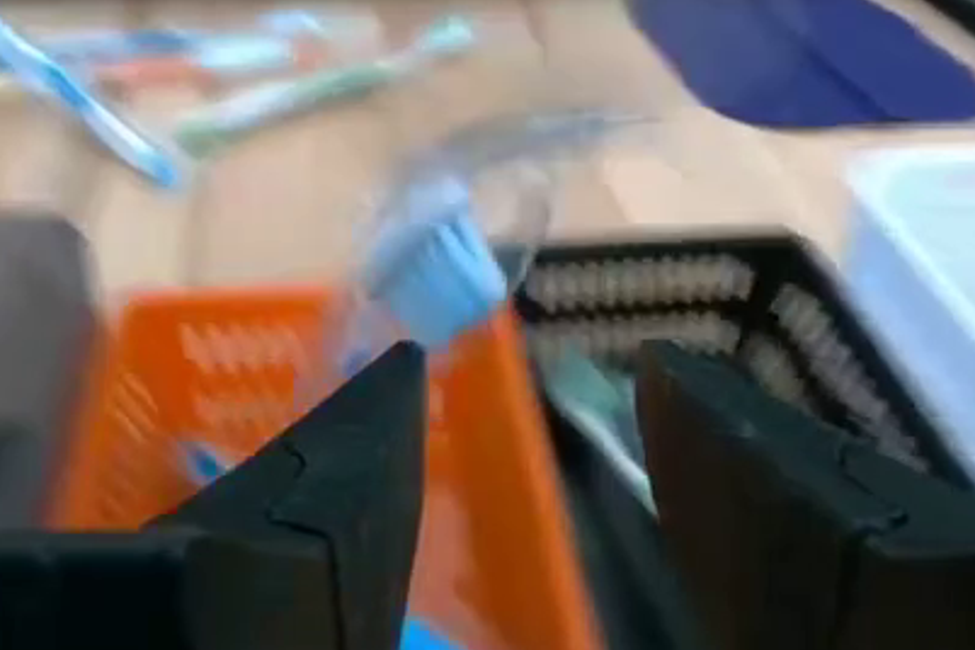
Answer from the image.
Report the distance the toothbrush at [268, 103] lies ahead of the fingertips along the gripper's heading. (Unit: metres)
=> In the gripper's forward direction, the gap from the tips to the toothbrush at [268, 103] measures 0.31 m.
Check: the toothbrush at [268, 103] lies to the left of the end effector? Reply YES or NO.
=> YES
